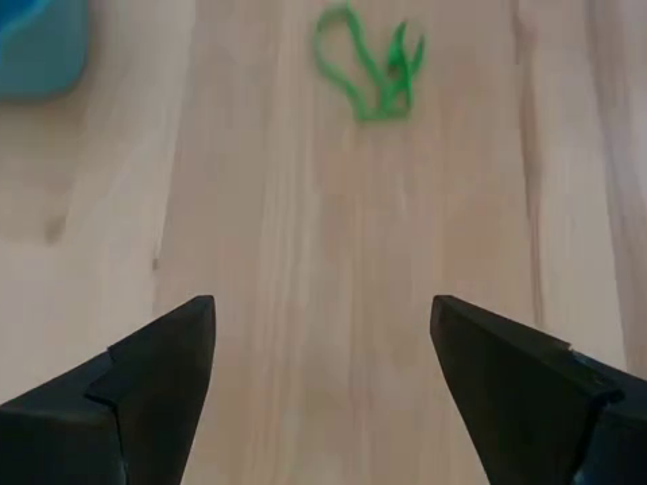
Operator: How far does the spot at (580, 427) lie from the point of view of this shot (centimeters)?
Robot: 6.4
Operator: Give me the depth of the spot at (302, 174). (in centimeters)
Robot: 22.3
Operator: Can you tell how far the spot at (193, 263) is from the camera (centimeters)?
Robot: 20.1
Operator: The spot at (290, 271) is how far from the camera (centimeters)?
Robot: 20.8
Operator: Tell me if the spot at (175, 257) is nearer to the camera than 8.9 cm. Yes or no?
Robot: no
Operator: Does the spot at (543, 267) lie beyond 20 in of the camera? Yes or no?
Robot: no
